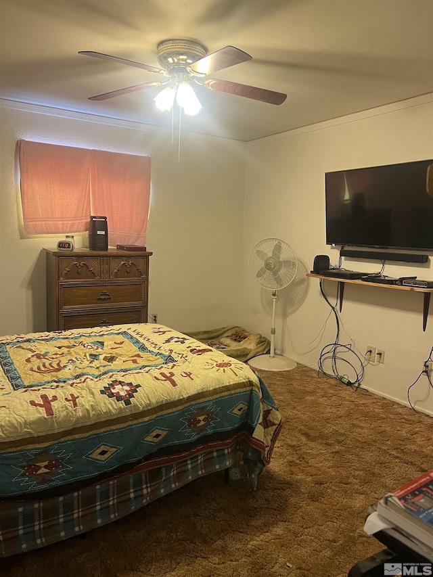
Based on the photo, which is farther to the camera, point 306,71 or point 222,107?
point 222,107

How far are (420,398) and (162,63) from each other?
3.00 metres

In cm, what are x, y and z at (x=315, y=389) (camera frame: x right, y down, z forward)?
(85, 87, 365)

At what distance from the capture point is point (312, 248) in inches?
165

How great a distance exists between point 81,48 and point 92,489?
2376mm

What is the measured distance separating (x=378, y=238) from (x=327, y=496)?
6.78 ft

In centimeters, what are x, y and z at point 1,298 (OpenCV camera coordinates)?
(-192, 9, 381)

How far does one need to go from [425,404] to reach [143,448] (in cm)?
239

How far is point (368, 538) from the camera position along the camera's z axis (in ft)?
6.29

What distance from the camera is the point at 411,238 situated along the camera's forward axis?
322 cm

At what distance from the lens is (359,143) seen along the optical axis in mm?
3639

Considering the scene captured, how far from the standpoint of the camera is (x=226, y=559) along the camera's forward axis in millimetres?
1765

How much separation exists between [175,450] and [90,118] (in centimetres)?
328

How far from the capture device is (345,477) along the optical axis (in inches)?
93.6

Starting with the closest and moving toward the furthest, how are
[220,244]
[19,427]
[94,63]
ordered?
[19,427] < [94,63] < [220,244]

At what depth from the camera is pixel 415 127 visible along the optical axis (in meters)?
3.21

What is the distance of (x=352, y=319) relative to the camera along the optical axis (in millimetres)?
3805

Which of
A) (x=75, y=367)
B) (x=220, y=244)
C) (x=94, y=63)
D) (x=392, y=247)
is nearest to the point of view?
(x=75, y=367)

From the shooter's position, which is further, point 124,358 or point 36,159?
point 36,159

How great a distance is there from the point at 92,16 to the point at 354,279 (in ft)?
8.36

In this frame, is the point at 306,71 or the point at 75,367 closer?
the point at 75,367

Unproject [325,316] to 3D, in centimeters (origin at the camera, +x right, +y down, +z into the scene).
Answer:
(104, 27, 406)

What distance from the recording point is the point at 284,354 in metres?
4.56
